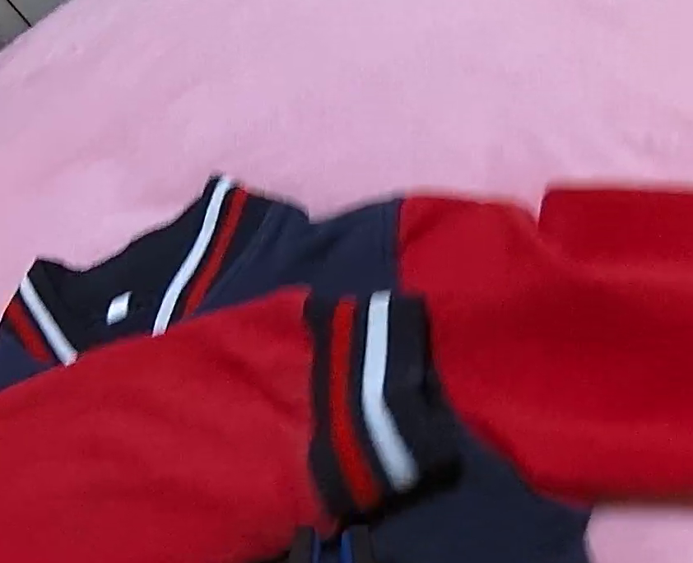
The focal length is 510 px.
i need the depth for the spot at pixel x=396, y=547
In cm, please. Maybe 12.7 centimeters.
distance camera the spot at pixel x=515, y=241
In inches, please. It's about 6.4 inches away.
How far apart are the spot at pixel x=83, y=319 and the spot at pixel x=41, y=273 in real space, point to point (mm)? About 51 millimeters apart.
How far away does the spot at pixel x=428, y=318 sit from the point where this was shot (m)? Maybe 0.158 meters.
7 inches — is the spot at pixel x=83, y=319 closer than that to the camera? No
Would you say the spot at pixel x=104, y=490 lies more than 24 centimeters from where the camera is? No
